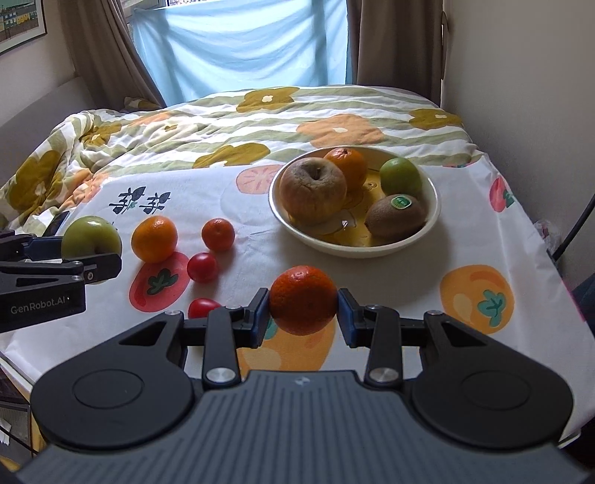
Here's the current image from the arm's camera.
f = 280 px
Operator: which one is more distant the bowl near column 431, row 219 or the mandarin near column 302, row 299
(A) the mandarin
(B) the bowl
Robot: (B) the bowl
Operator: camera-to-point column 209, row 78 minus camera-to-point column 187, row 333?
(A) 71 centimeters
(B) 136 centimeters
(C) 38 centimeters
(D) 20 centimeters
Robot: (B) 136 centimeters
Operator: From where this photo was taken, how far away is point column 385, row 174?
(A) 31 centimeters
(B) 18 centimeters
Robot: (A) 31 centimeters
